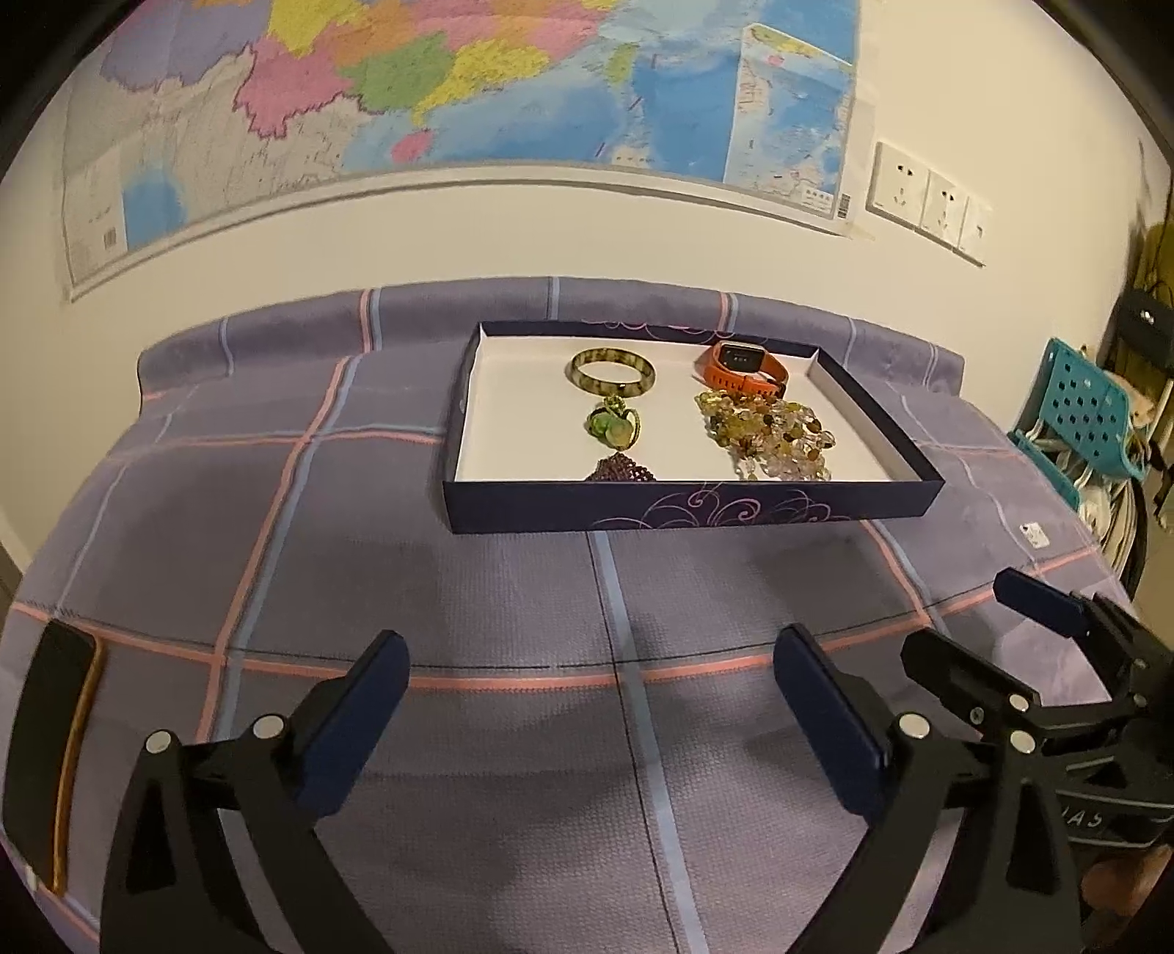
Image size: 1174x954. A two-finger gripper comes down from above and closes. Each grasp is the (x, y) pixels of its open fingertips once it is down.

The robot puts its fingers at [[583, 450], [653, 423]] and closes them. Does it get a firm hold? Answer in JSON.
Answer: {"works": true}

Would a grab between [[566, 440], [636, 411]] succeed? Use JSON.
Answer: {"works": true}

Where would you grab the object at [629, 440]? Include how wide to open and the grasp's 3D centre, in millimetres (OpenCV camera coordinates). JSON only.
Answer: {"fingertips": [[572, 447], [647, 416]], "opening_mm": 61, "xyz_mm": [14, -45, 263]}

